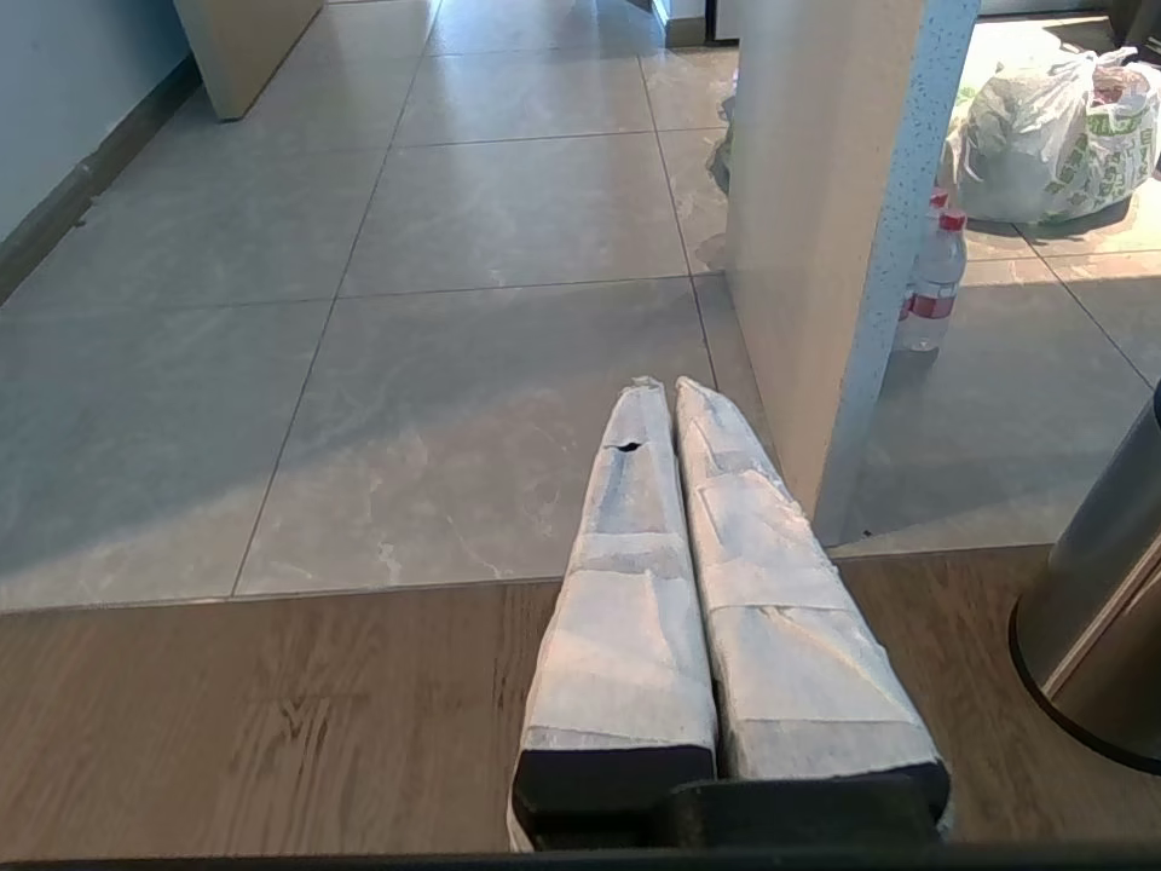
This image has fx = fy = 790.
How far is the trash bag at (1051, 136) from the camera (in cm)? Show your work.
True span ≈ 26.4 cm
Edges: (1045, 63), (1059, 220)
Span in the image = √((1059 − 1045)² + (220 − 63)²) = 158 px
Distance = focal length × true span ÷ span in the image = 790 × 26.4 ÷ 158 = 132.0 cm
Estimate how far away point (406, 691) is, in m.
0.819
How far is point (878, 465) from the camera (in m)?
1.023
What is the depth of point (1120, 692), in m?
0.695
